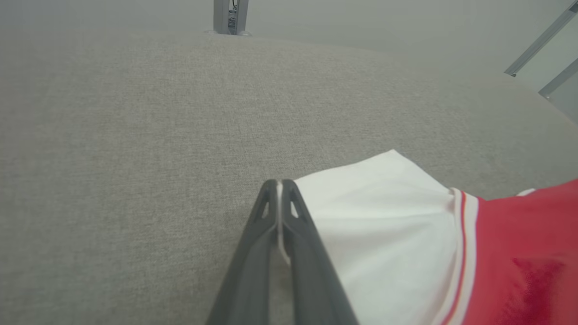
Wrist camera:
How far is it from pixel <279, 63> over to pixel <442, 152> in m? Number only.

0.176

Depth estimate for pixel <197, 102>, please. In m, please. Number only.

0.180

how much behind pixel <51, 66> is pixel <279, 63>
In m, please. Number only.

0.075

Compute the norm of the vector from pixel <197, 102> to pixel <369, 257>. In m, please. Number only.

0.156

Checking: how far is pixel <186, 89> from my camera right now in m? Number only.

0.187

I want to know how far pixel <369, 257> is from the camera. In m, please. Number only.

0.126

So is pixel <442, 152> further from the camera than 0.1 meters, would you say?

Yes

